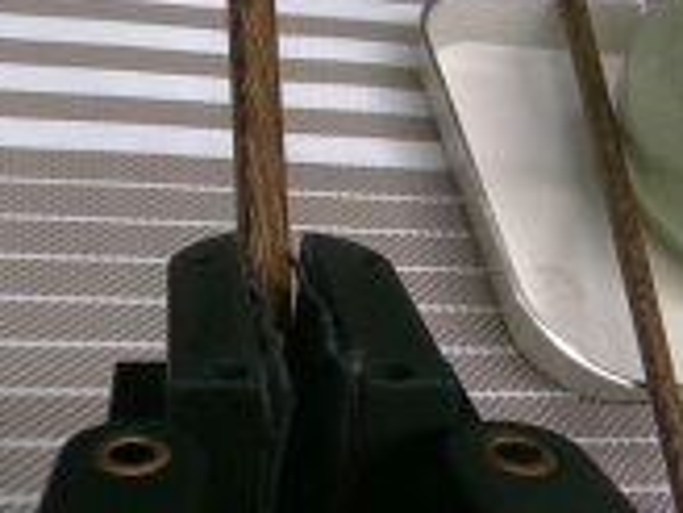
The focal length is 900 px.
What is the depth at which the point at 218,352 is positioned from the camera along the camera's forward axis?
81 millimetres

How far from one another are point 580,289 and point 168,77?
0.422ft

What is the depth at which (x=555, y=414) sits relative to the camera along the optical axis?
227mm

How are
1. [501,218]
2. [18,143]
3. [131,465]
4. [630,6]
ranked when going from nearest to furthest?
1. [131,465]
2. [18,143]
3. [501,218]
4. [630,6]

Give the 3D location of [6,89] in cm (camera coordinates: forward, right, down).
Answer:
(23.6, -9.1, -4.6)

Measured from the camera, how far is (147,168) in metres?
0.234

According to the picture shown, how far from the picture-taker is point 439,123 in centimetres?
27.9

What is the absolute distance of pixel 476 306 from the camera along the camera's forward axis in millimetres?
243

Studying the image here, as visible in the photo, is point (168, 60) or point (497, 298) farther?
point (168, 60)

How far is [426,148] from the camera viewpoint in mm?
280

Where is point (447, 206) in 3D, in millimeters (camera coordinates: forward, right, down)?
(265, 29, -14)

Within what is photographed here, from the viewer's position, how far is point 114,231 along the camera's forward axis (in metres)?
0.218

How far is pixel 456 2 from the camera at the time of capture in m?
0.303

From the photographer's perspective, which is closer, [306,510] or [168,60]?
[306,510]

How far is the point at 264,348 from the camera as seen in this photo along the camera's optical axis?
8.7 centimetres

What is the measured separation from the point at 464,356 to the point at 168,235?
7.9cm

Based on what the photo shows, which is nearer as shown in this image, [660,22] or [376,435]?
[376,435]

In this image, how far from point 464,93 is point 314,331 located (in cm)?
21.8

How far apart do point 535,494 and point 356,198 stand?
191 millimetres

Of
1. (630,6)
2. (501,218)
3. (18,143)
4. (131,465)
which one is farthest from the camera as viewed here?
(630,6)

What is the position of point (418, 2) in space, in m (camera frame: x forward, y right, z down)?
(0.329, 0.025, -0.089)

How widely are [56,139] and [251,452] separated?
0.175m
